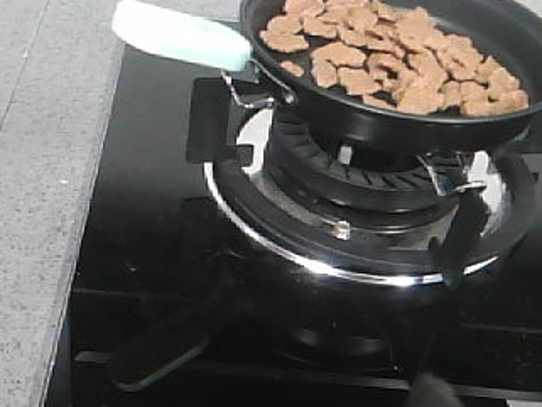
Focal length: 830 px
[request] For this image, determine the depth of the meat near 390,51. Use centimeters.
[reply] Approximately 42.9cm.
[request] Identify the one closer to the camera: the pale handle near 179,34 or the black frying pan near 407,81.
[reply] Going with the pale handle.
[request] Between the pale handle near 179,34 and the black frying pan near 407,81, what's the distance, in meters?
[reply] I get 0.133m.
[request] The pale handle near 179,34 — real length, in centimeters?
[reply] Roughly 6.3cm.
